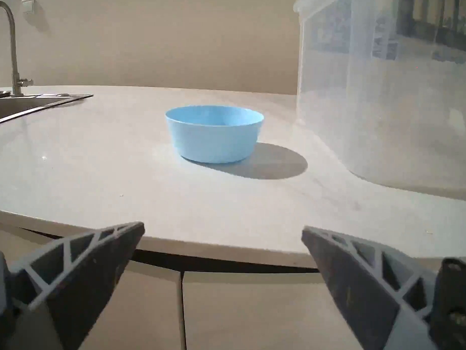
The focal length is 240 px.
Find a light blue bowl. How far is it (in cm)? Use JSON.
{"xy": [208, 134], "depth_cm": 24.6}
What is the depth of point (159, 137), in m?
0.361
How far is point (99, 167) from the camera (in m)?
0.251
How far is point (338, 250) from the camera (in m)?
0.084
